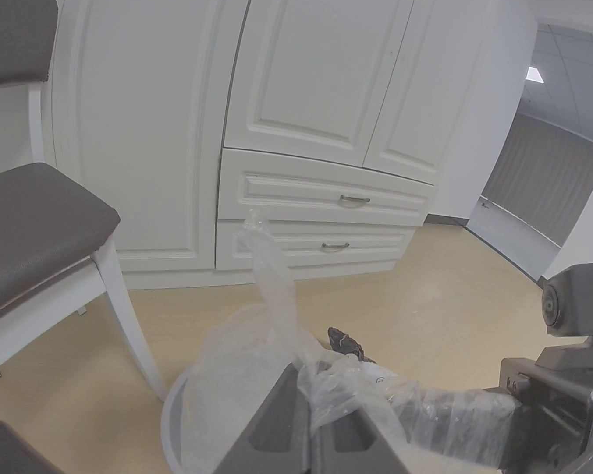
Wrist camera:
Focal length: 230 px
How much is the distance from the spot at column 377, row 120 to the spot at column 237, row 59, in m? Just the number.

0.399

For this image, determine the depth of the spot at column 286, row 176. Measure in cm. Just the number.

57.8

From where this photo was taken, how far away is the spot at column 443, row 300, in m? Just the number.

0.909

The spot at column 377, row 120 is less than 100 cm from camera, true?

yes

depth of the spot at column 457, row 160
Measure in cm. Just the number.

154.2

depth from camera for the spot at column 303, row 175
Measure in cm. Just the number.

59.3

